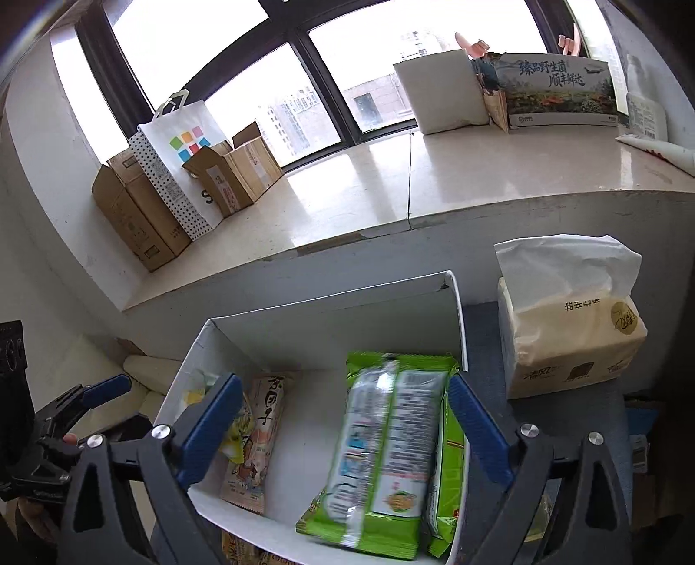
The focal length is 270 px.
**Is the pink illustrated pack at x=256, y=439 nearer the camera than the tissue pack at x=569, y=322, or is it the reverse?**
tissue pack

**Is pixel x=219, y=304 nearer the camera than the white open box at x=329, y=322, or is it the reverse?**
white open box at x=329, y=322

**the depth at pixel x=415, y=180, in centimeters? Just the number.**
32.4

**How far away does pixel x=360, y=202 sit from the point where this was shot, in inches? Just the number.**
13.3

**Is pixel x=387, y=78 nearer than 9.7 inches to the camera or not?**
No

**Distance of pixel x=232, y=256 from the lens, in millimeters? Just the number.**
411

